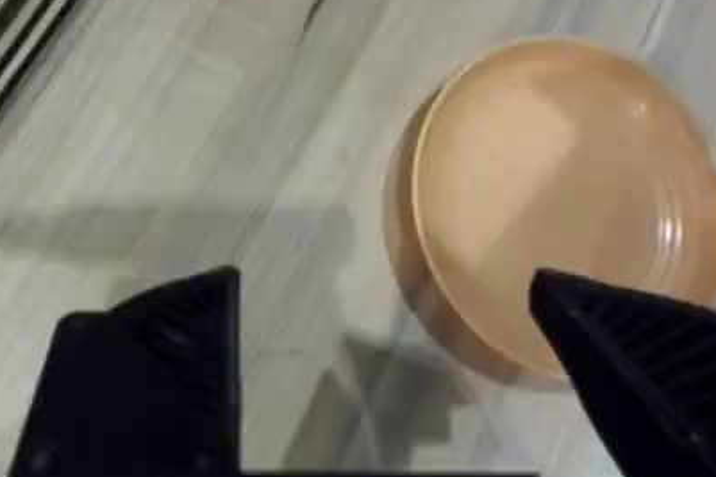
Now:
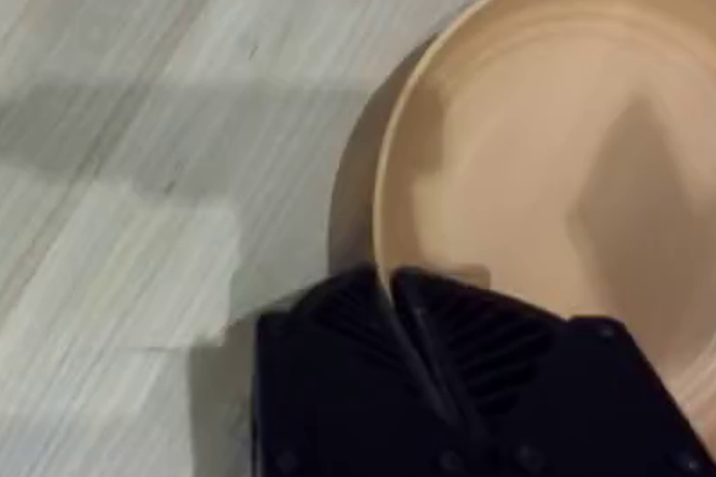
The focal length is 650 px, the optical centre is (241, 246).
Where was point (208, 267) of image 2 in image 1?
[326, 298]
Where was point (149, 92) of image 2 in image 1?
[284, 186]
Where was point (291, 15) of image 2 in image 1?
[371, 135]
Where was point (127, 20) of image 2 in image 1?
[269, 142]
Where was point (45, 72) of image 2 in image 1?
[220, 176]
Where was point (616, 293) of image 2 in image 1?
hidden
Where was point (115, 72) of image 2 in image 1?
[262, 175]
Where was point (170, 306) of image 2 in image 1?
[304, 324]
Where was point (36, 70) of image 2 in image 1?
[215, 175]
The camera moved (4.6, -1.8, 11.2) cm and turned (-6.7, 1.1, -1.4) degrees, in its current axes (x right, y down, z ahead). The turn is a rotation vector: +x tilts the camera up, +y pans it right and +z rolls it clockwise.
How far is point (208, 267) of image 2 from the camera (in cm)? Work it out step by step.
Same point in image 1: (326, 298)
Lens distortion: small
With the camera's turn undone = (326, 298) rotated by (6.7, -1.1, 1.4) degrees = (313, 224)
Disparity in x = 313 - 208 = 105 px
Pixels from centre = 313 - 241 = 72 px
Depth = (focal length · move right - pixels from centre · move ahead) / disparity = (650 · 4.6 - 72 · 11.2) / 105 = (2990 - 806.4) / 105 = 2183.6 / 105 = 20.8 cm
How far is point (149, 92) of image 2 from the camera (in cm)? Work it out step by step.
Same point in image 1: (284, 186)
Lens distortion: small
With the camera's turn undone = (284, 186) rotated by (6.7, -1.1, 1.4) degrees = (275, 109)
Disparity in x = 275 - 149 = 126 px
Pixels from centre = 275 - 241 = 34 px
Depth = (focal length · move right - pixels from centre · move ahead) / disparity = (650 · 4.6 - 34 · 11.2) / 126 = (2990 - 380.8) / 126 = 2609.2 / 126 = 20.7 cm
